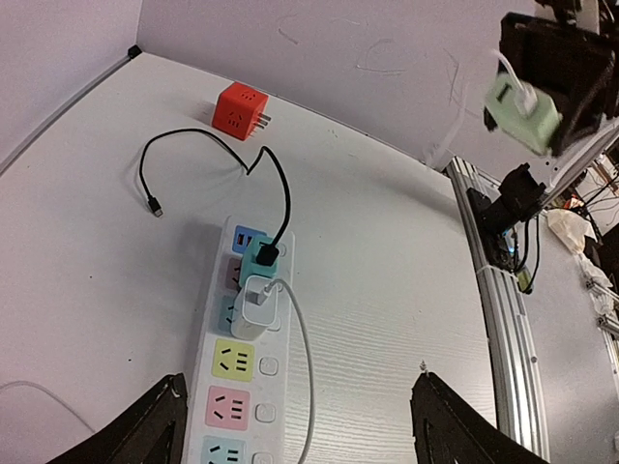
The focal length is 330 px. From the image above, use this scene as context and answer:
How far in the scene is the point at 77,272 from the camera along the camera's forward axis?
0.890 ft

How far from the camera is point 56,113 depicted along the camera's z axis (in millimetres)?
384

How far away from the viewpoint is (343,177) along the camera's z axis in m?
0.52

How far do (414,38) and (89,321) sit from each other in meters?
0.65

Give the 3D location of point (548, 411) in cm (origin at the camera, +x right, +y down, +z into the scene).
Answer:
(40.2, 29.8, 36.6)

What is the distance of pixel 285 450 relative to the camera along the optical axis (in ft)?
0.81

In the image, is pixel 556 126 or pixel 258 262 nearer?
pixel 556 126

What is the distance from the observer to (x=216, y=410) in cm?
22.4

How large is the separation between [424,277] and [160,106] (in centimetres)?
47.5

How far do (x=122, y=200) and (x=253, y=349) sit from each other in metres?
0.22

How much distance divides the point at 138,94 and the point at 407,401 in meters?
0.58

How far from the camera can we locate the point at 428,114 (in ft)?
2.04

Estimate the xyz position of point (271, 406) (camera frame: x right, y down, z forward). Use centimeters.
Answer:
(-2.3, 14.7, 24.1)

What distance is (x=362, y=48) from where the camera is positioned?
1.780 ft

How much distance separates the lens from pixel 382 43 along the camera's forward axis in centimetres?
53.1

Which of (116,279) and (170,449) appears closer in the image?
(170,449)

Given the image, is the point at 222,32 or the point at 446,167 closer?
the point at 222,32

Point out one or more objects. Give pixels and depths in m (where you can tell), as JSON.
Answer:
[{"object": "loose black cable", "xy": [220, 140]}, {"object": "white plug", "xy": [258, 305], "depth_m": 0.251}, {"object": "teal adapter", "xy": [259, 257], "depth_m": 0.265}]
